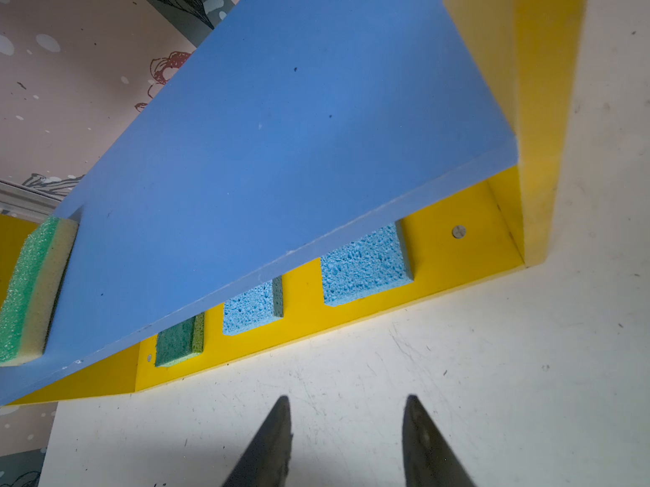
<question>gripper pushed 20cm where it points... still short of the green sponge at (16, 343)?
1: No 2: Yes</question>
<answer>1</answer>
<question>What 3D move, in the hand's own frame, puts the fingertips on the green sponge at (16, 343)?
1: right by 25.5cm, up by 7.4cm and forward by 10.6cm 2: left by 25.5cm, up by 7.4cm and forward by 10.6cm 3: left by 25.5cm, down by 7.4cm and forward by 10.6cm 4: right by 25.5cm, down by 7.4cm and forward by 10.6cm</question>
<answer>3</answer>
